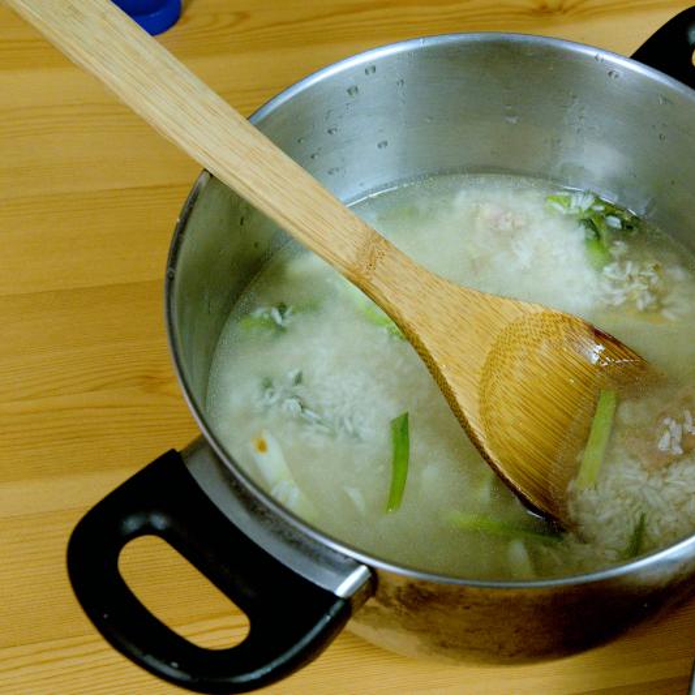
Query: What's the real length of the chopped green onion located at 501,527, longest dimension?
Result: about 4.6 cm
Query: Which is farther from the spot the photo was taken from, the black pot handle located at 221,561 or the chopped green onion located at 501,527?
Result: the chopped green onion
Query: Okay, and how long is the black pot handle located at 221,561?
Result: about 8.6 cm
